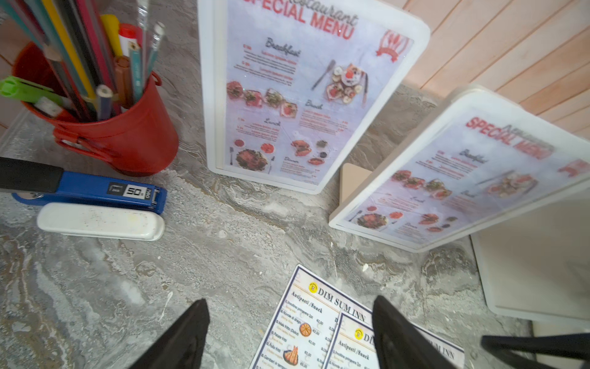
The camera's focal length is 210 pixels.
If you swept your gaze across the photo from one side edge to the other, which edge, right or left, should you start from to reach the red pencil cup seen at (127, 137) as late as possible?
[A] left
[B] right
B
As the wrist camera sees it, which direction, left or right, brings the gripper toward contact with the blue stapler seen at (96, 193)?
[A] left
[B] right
A
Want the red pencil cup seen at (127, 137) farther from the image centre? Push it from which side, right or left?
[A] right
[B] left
A
